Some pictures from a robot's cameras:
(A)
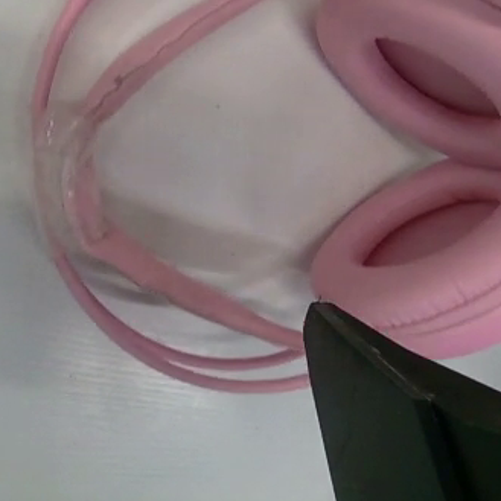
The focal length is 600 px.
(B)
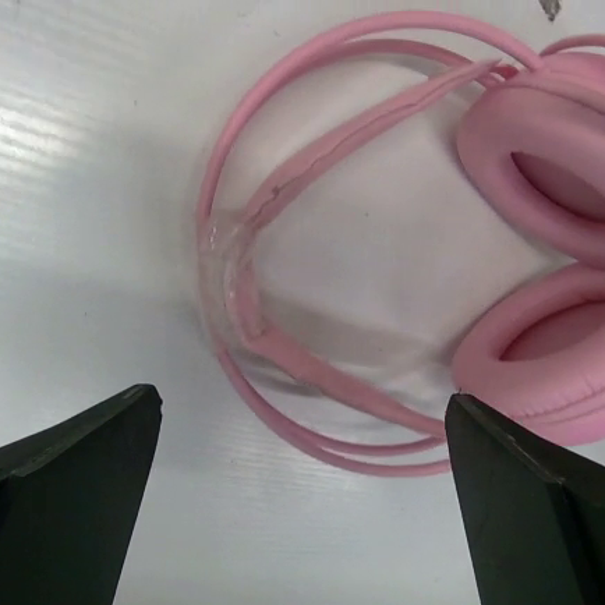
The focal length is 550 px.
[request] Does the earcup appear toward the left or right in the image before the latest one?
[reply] right
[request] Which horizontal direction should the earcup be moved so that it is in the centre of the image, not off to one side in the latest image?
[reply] left
